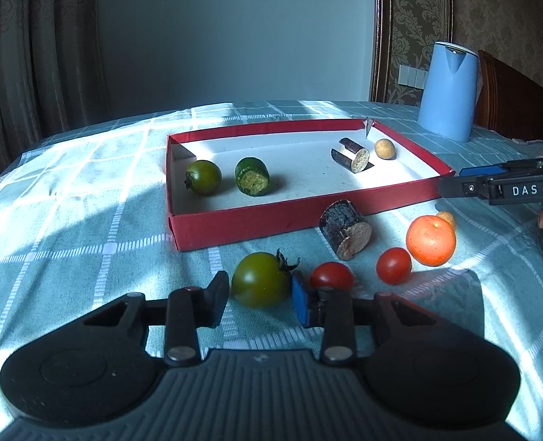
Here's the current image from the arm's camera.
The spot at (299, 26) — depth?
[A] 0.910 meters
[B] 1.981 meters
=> A
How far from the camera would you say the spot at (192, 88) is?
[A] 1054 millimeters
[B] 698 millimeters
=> A
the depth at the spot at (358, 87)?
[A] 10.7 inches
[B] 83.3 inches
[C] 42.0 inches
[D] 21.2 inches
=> C
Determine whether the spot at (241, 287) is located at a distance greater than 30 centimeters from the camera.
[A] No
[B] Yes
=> A
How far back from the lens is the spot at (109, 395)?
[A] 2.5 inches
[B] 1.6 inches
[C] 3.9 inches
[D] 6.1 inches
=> B
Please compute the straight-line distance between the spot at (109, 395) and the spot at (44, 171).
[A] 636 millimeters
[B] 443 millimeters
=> B
